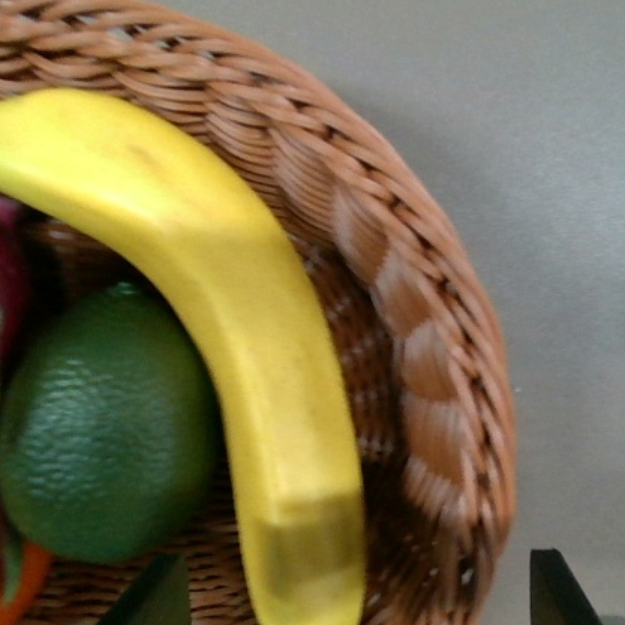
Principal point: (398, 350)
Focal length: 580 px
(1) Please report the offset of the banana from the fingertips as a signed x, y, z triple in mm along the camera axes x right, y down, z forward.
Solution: -70, -110, -14
